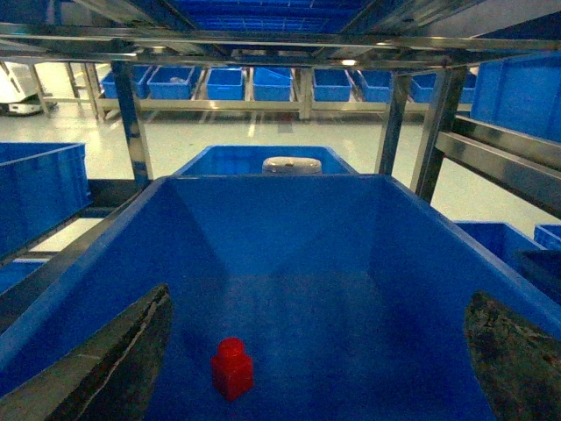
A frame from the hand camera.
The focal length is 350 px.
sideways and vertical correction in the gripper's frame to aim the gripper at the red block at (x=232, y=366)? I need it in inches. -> It's 2.5 inches to the left and 9.0 inches down in the gripper's frame.
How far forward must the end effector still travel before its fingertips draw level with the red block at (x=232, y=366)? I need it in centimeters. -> It's 14.6 centimeters.
